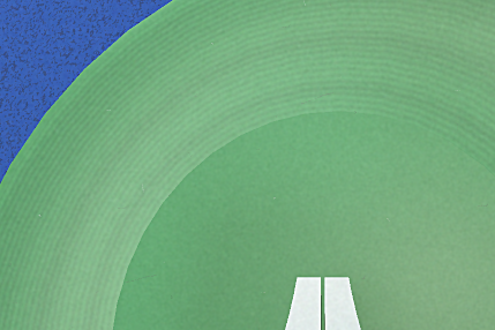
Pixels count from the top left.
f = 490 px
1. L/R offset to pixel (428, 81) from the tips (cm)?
3.1 centimetres to the right.
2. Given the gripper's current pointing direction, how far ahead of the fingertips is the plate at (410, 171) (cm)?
Approximately 2.2 centimetres.
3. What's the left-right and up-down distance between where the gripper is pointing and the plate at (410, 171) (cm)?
2.5 centimetres to the right, then 2.8 centimetres up.
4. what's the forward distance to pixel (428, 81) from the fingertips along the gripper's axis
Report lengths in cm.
Approximately 3.2 centimetres.
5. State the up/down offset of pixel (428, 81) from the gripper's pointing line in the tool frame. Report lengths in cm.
5.2 centimetres up.
